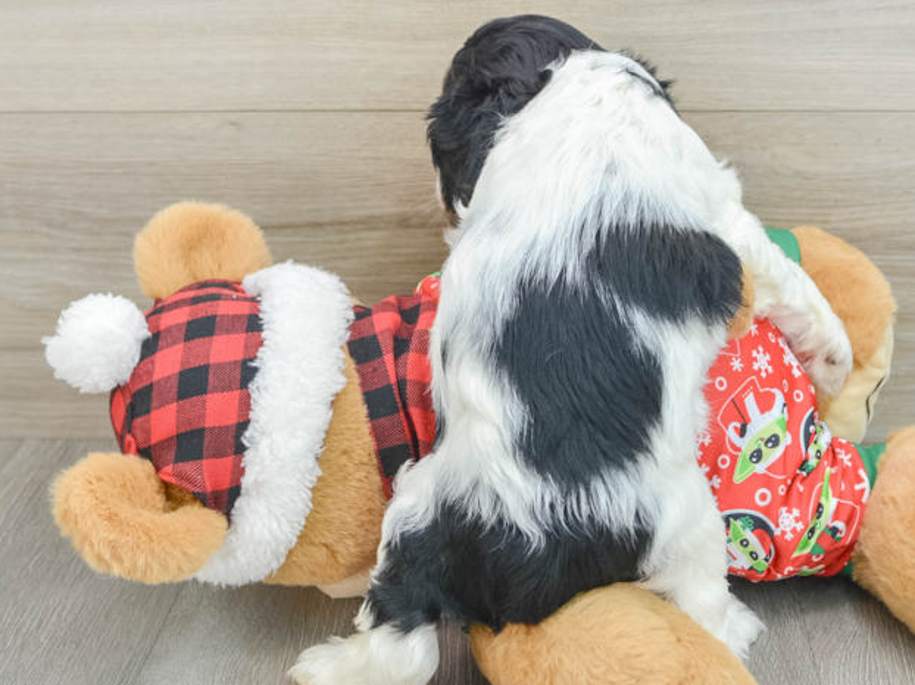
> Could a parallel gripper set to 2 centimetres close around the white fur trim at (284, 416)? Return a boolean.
False
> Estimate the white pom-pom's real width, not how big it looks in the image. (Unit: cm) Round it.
4
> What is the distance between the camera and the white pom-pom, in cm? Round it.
53
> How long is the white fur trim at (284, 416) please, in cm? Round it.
14
